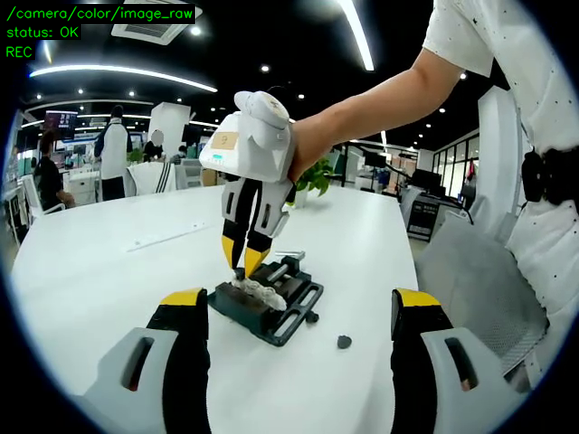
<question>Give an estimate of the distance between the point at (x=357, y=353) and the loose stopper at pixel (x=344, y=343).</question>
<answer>Best guess: 0.9 in.</answer>
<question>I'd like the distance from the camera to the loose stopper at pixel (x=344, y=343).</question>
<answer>The camera is 7.6 in from the loose stopper at pixel (x=344, y=343).</answer>
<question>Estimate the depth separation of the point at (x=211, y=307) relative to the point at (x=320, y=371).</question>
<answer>The point at (x=211, y=307) is farther by 3.1 in.</answer>
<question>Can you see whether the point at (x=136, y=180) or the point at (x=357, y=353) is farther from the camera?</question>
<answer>The point at (x=136, y=180) is farther.</answer>
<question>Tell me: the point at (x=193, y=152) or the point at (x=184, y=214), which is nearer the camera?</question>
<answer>The point at (x=184, y=214), I think.</answer>
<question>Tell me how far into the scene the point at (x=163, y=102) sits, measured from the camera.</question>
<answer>Roughly 156.8 in from the viewpoint.</answer>
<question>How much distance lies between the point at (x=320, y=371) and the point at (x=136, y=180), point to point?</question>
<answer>approx 45.6 in</answer>
